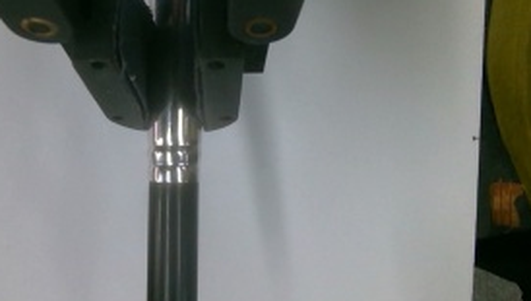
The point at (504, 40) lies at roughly 0.261 m from the camera.
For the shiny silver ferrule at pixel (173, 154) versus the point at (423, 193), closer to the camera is the shiny silver ferrule at pixel (173, 154).
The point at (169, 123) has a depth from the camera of 0.084 m.
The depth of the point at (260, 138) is 0.196 m.
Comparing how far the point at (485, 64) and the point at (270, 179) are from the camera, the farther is the point at (485, 64).
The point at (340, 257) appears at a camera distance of 0.224 m.
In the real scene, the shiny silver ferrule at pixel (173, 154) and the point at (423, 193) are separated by 0.162 m, point to point.
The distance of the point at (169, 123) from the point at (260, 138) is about 0.113 m.
